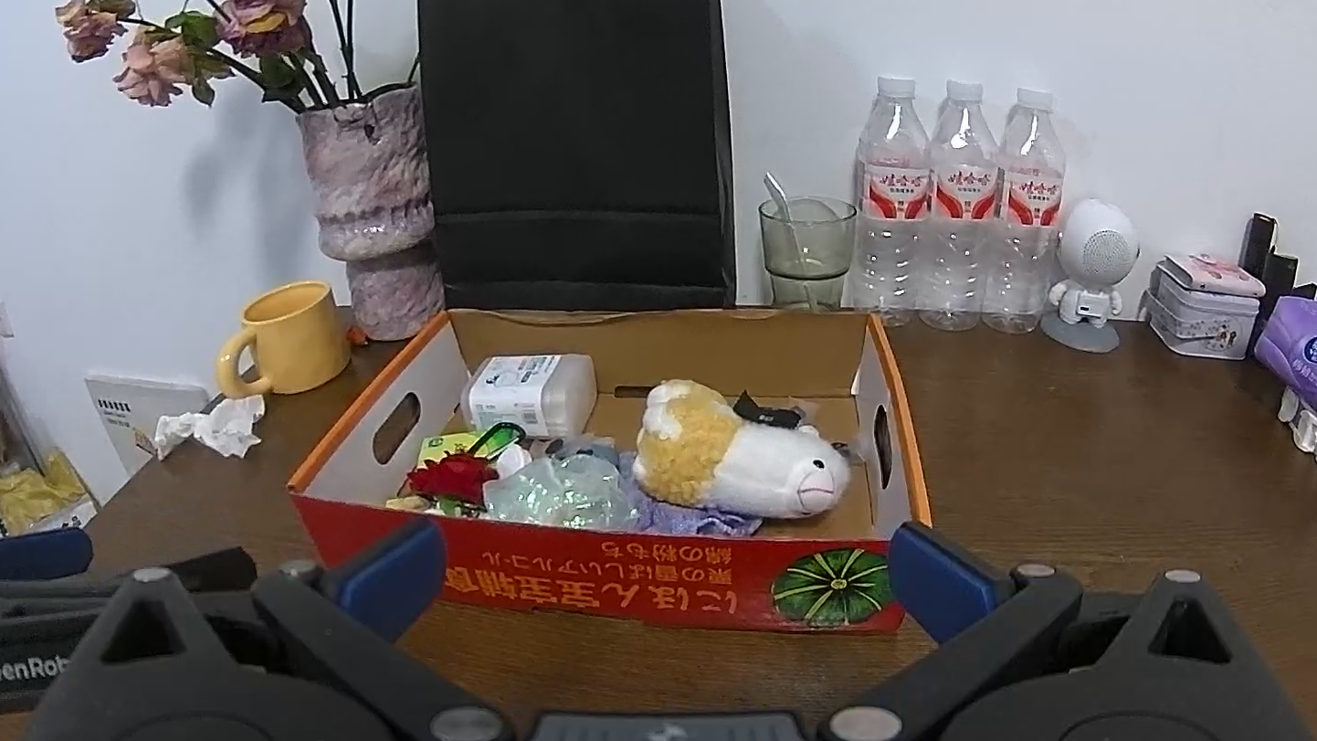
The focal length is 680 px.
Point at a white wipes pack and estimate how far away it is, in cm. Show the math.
Position in the image: (532, 393)
Opposite edges: (466, 397), (595, 397)
Apparent span = 595 − 466 = 129 px
Actual span ≈ 9.4 cm
Depth = focal length × actual span / apparent span = 680 × 9.4 / 129 = 49.6 cm
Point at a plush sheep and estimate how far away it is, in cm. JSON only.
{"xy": [742, 461], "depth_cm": 35.9}
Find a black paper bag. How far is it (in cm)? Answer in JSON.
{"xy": [577, 137], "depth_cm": 51.1}
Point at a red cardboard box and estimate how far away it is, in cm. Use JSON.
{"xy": [595, 585], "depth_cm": 31.6}
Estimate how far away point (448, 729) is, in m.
0.054
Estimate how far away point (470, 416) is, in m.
0.465
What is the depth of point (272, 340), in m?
0.531
